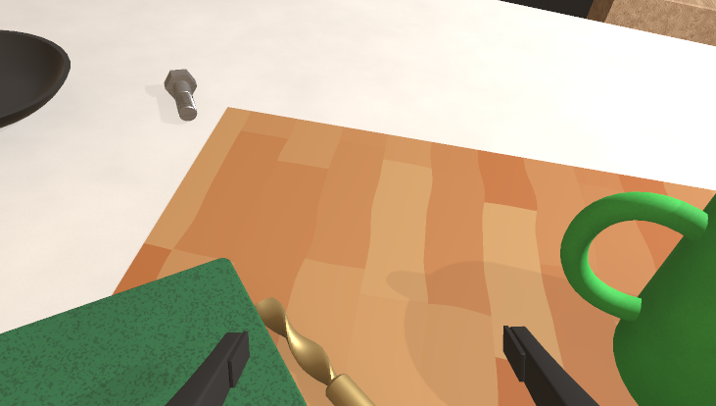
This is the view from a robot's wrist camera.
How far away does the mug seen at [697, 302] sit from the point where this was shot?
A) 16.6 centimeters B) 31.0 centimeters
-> A)
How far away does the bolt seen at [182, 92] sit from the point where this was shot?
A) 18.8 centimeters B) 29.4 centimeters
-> B)
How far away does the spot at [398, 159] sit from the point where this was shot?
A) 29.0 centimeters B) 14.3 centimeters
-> A)
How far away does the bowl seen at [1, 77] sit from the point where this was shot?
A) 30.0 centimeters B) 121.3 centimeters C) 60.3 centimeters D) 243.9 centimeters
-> A)
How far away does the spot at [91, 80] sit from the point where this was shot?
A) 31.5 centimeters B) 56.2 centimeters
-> A)
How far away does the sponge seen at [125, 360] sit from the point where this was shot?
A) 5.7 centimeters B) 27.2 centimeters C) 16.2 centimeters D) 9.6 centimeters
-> C)
